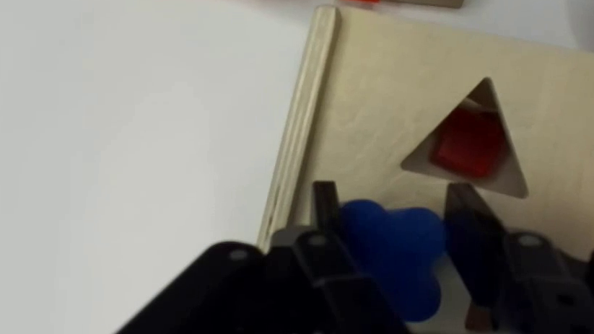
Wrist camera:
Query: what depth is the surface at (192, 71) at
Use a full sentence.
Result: The surface at (192, 71) is at a depth of 0.366 meters.
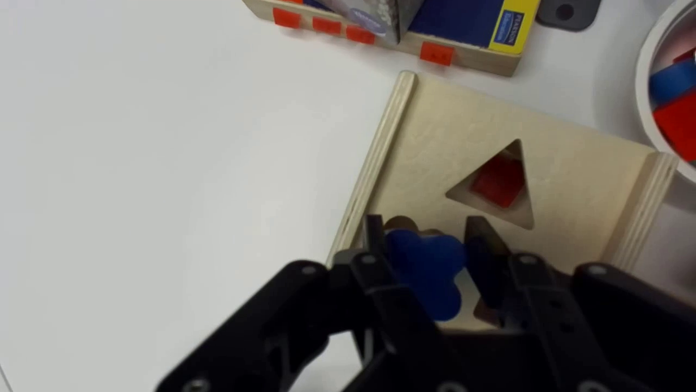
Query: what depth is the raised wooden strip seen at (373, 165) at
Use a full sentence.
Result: The raised wooden strip seen at (373, 165) is at a depth of 0.224 meters.
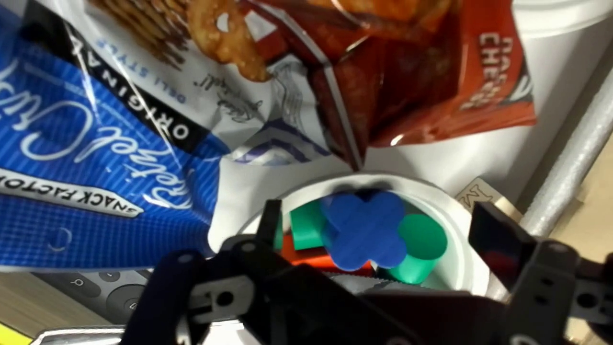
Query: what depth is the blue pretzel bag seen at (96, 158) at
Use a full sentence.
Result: The blue pretzel bag seen at (96, 158) is at a depth of 0.132 meters.
